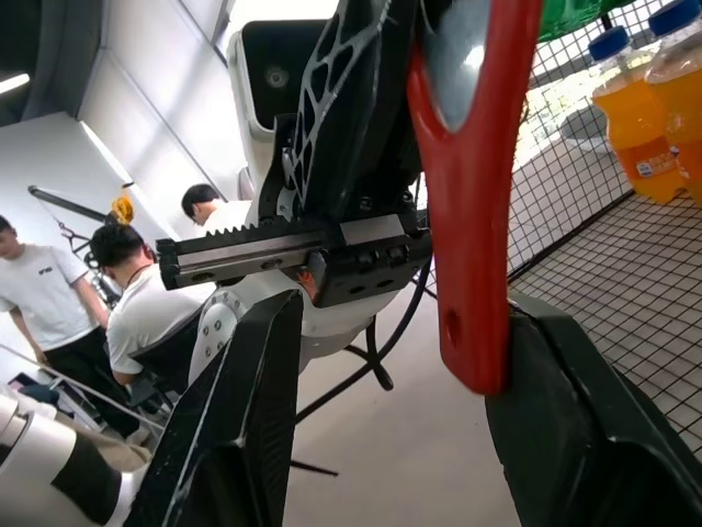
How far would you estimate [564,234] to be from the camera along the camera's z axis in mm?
432

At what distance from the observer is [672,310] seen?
0.284 m

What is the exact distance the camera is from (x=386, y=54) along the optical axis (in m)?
0.071

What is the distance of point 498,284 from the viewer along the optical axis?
2.61 inches

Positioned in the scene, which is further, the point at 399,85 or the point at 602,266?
the point at 602,266

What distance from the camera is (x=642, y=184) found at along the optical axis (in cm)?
38.4

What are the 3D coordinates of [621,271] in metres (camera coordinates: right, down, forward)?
(0.218, 0.006, 0.342)

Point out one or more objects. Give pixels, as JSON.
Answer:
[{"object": "handle", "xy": [471, 219]}]

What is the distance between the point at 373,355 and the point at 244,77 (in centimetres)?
20.2

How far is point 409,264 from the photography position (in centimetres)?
12.2

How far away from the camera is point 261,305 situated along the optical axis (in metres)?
0.090

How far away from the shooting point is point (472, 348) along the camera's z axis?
2.78 inches

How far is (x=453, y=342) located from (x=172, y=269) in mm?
71

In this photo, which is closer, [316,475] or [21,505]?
[21,505]

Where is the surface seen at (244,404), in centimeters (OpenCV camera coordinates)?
(-1.5, 2.0, 6.3)

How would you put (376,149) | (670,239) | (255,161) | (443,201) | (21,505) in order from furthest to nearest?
(670,239), (21,505), (255,161), (376,149), (443,201)

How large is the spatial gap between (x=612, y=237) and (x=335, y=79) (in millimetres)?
387
